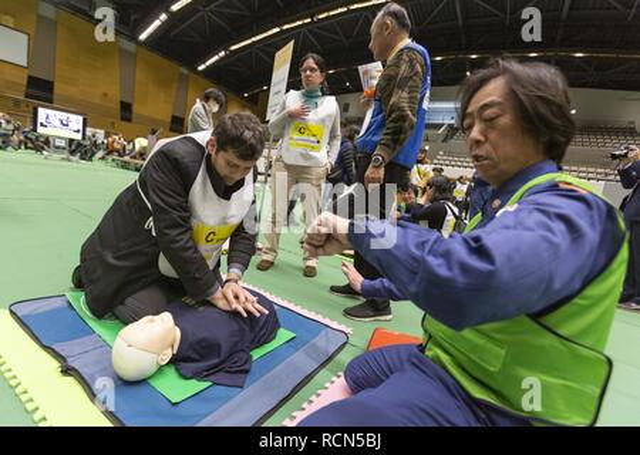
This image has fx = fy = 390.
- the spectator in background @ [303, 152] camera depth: 257.0 cm
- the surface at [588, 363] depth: 79.8 cm
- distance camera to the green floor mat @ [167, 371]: 129.4 cm
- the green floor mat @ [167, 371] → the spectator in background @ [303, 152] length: 165.6 cm
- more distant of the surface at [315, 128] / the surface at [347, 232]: the surface at [315, 128]
